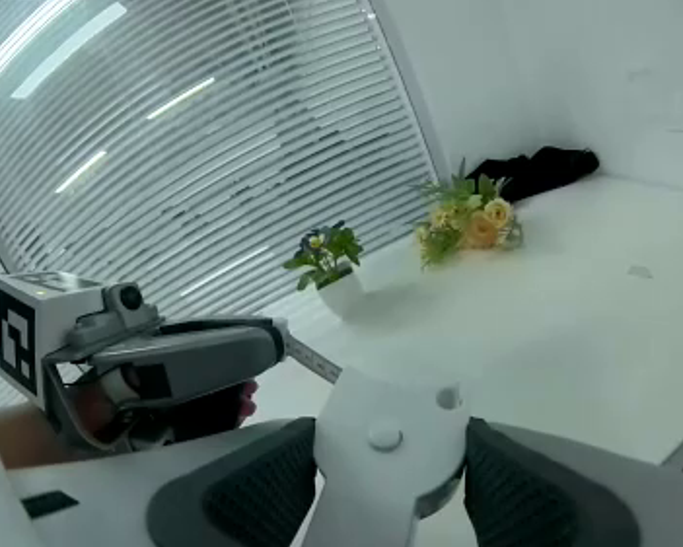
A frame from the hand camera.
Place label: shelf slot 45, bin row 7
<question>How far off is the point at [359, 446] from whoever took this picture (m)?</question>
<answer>0.090 m</answer>
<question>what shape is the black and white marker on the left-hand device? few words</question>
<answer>square, seen at an angle</answer>
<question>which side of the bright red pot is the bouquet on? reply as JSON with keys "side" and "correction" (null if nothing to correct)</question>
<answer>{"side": "right", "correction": "the pot is white, not bright red"}</answer>
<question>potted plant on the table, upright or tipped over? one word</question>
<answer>upright</answer>
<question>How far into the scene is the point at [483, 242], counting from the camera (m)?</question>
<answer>0.431 m</answer>
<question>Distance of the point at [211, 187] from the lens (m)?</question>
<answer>0.608 m</answer>
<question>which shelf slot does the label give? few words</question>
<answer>shelf slot 45</answer>
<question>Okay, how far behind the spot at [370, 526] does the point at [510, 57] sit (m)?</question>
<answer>0.459 m</answer>
